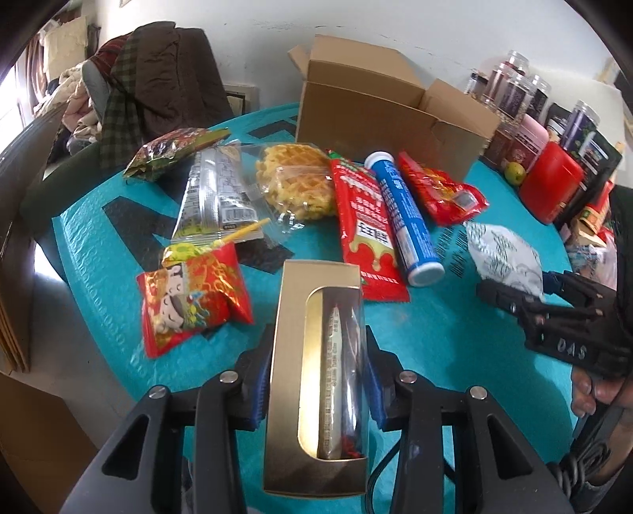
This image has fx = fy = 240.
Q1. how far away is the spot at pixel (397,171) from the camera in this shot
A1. 220 mm

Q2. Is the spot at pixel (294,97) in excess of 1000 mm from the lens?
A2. No

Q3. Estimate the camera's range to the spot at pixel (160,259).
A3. 149 mm

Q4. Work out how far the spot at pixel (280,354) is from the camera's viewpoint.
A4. 78 mm

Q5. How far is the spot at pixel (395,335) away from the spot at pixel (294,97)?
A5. 852 mm

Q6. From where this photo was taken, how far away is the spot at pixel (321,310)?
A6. 90 mm

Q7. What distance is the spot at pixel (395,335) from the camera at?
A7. 149 mm

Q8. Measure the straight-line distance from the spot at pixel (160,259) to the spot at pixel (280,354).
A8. 128 mm

